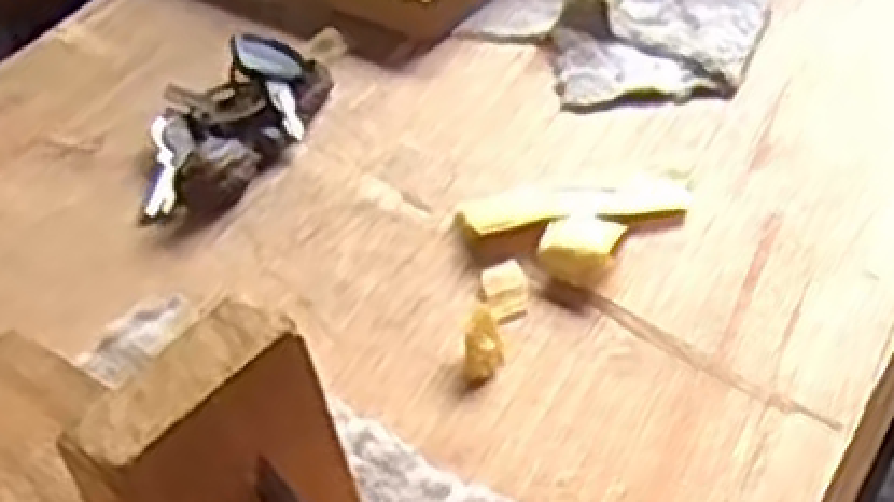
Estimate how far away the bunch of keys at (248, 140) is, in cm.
52.1
